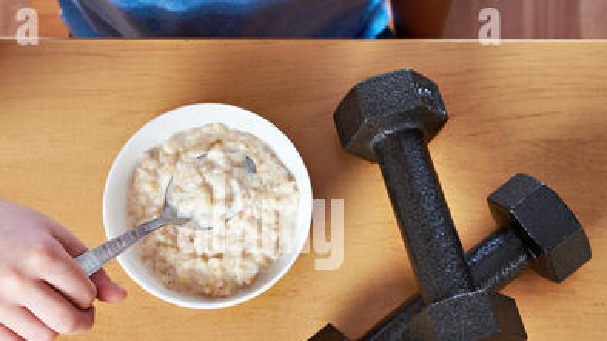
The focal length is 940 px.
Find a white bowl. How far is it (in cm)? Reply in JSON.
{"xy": [164, 135], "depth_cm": 63.6}
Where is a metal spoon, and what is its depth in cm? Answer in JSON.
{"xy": [145, 229], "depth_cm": 60.4}
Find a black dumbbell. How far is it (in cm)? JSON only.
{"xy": [427, 227], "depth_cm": 59.4}
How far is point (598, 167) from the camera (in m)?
0.65
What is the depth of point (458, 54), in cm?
66.5
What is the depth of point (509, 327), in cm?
56.9
